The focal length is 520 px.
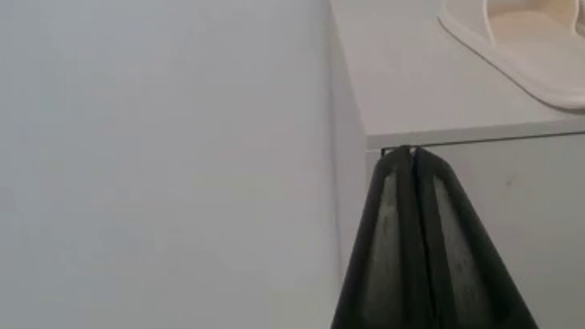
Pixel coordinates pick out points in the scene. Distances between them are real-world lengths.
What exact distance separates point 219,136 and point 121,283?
23.5 cm

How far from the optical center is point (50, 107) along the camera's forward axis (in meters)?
0.51

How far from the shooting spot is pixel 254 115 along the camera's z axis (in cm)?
52.2

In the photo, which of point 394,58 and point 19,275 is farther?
point 19,275

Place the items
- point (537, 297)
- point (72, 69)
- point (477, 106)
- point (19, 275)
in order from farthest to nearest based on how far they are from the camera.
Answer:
point (19, 275), point (72, 69), point (537, 297), point (477, 106)

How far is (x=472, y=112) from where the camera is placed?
25.6 centimetres

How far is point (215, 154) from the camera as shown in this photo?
21.44 inches

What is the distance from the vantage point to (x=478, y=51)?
308 mm

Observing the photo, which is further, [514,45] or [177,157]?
[177,157]

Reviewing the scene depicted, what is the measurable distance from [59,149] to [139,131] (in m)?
0.08

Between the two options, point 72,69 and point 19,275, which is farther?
point 19,275

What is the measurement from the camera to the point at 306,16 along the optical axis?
0.47m

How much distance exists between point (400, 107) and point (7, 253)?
514mm

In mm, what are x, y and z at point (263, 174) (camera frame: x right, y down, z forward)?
(-29, 11, 559)

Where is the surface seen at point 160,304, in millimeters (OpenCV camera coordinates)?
(-161, 172, 659)

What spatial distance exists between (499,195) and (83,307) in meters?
0.55

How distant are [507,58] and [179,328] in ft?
1.81

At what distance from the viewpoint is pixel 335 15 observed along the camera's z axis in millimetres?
388

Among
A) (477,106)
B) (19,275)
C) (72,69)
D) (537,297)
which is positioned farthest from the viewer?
(19,275)

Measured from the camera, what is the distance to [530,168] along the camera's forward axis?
0.26 metres

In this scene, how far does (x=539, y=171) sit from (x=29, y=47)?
0.43m

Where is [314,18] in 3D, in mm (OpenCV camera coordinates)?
(21, -131, 472)

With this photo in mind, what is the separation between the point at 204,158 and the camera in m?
0.55
